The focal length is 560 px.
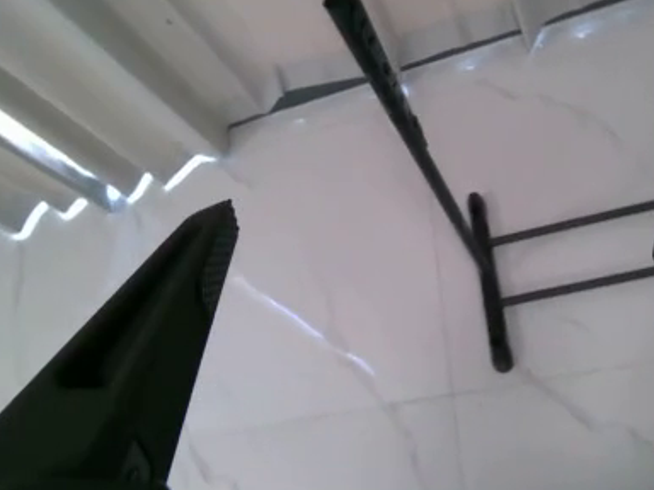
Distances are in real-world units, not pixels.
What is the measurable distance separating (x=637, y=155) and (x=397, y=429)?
74.5 cm

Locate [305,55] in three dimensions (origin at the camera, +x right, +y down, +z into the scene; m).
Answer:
(-0.050, -0.494, 1.443)

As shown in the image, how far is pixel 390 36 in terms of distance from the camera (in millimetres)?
1355

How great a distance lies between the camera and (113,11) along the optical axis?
1.27 metres

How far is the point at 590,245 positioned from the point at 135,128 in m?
1.15

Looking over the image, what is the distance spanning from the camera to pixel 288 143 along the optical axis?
4.947 feet

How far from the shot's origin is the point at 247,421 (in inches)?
47.09

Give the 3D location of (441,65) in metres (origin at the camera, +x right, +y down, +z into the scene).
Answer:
(0.302, -0.471, 1.409)

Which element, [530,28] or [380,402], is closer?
[380,402]

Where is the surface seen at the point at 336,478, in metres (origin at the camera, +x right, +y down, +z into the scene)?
(0.022, 0.442, 1.063)

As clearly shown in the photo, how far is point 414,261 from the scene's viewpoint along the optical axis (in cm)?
119.6

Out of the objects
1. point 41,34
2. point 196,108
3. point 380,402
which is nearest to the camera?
point 380,402

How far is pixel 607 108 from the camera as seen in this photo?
115.2 cm

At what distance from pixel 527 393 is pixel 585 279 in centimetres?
24.8

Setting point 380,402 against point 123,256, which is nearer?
point 380,402

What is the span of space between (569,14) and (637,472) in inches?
41.29

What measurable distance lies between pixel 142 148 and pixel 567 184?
1095 millimetres

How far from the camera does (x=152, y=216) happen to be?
62.62 inches

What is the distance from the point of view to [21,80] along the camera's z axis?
1349mm

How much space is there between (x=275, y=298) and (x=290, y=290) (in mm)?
40

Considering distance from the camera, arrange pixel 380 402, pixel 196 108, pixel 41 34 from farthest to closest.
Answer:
pixel 196 108, pixel 41 34, pixel 380 402

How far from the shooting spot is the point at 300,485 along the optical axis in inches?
42.74
